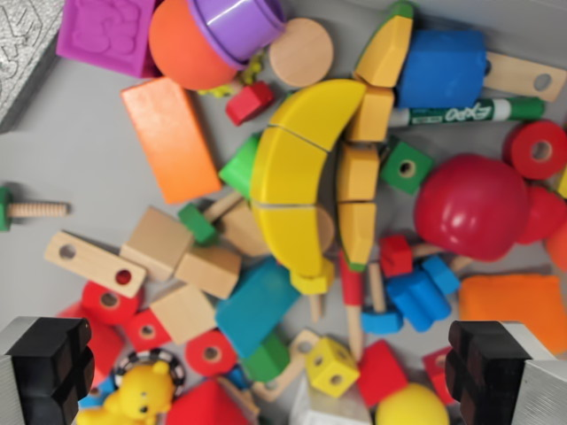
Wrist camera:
Width-wise, the green cube seen at (408, 166) comes in at 0.031 m.
The physical width of the red ball seen at (471, 212) comes out to 0.075 m.
The depth of the orange block seen at (160, 108) is 0.332 m.
